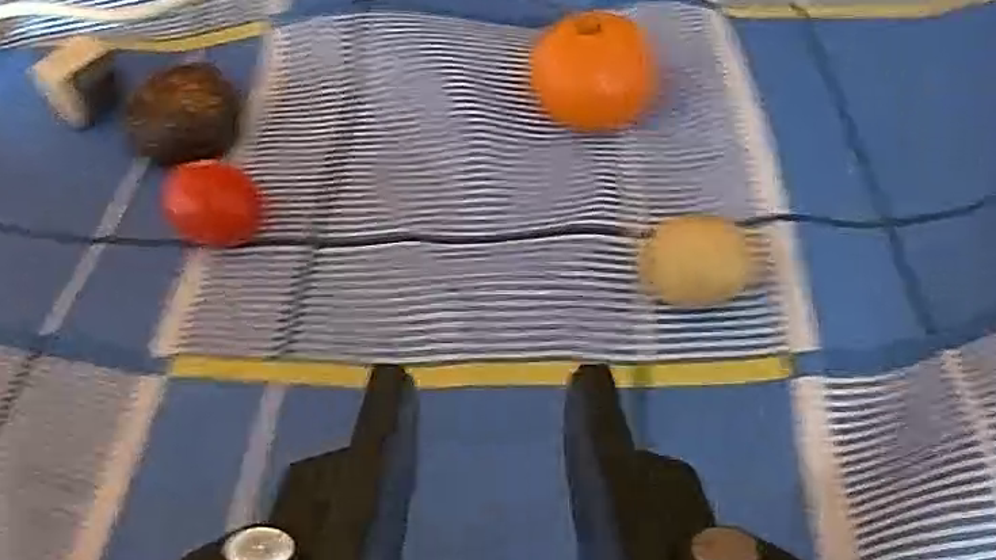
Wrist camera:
How wide does the hand have to open to take the pale round fruit at (694, 261)?
(a) 2.3 cm
(b) 4.8 cm
(c) 9.9 cm
(a)
How far into the scene is the red tomato, counting from the camera?
(a) 48.8 cm
(b) 23.9 cm
(c) 11.7 cm
(d) 99.5 cm
(b)
Please determine how far apart the pale round fruit at (694, 261) and the dark round fruit at (183, 111) are.
(a) 38.1 cm
(b) 83.1 cm
(c) 8.0 cm
(d) 17.5 cm
(d)
Tell me the distance from the camera to the pale round fruit at (694, 261).
(a) 12.9 cm
(b) 20.5 cm
(b)
